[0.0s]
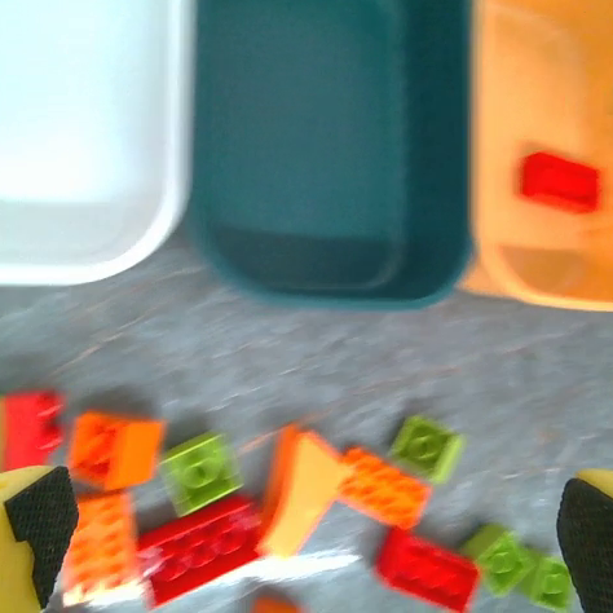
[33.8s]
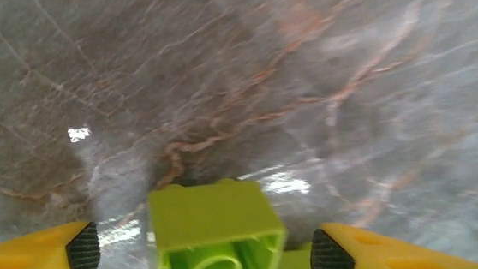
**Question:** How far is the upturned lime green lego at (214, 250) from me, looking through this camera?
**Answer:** 0.088 metres

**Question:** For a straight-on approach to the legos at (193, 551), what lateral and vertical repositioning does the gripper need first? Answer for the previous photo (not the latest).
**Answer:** left: 0.066 metres and down: 0.166 metres

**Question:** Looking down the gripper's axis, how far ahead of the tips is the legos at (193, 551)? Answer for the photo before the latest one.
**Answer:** 0.116 metres

